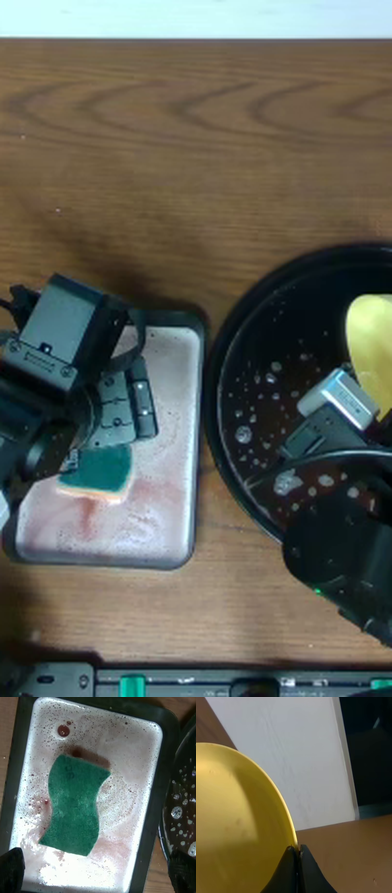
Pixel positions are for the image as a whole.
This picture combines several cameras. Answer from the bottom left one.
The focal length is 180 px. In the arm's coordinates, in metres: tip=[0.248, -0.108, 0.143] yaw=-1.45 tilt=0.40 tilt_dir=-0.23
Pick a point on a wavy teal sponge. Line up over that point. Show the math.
Wavy teal sponge: pixel (75, 806)
Where the gripper would land: (81, 814)
Offset right in the picture ~ -0.007 m
Offset up in the picture ~ 0.009 m
Picture right, in the arm's axes = (cos(yaw), sin(yaw)) = (cos(-1.45), sin(-1.45)) = (0.121, -0.993)
Picture up, in the arm's axes = (-sin(yaw), cos(yaw)) = (0.993, 0.121)
Move = offset right * picture right + offset up * picture up = -0.007 * (0.121, -0.993) + 0.009 * (0.993, 0.121) = (0.008, 0.008) m
Target = tip + move = (0.248, -0.108) + (0.008, 0.008) = (0.256, -0.100) m
Length of the move = sqrt(0.008**2 + 0.008**2) = 0.011 m
Lined up to begin with (within 0.02 m)? 0.011 < 0.02, so yes
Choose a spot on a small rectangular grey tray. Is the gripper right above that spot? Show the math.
Small rectangular grey tray: pixel (8, 795)
Where the gripper would land: (81, 814)
Offset right in the picture ~ -0.092 m
Offset up in the picture ~ 0.021 m
Picture right, in the arm's axes = (cos(yaw), sin(yaw)) = (cos(-1.45), sin(-1.45)) = (0.121, -0.993)
Picture up, in the arm's axes = (-sin(yaw), cos(yaw)) = (0.993, 0.121)
Move = offset right * picture right + offset up * picture up = -0.092 * (0.121, -0.993) + 0.021 * (0.993, 0.121) = (0.010, 0.094) m
Target = tip + move = (0.248, -0.108) + (0.010, 0.094) = (0.258, -0.014) m
Length of the move = sqrt(0.010**2 + 0.094**2) = 0.095 m
Lined up (within 0.02 m)? 0.095 >= 0.02, so no
